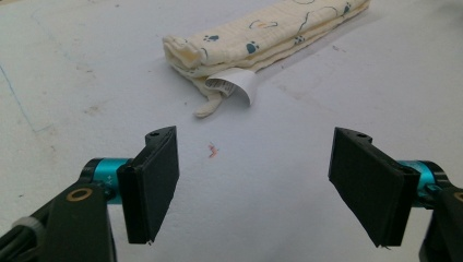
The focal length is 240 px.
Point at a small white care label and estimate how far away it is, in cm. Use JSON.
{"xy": [235, 78], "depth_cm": 19.3}
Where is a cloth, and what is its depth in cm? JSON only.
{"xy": [264, 36], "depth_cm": 22.5}
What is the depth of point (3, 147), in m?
0.17
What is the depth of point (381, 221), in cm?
7.3
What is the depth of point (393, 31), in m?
0.29
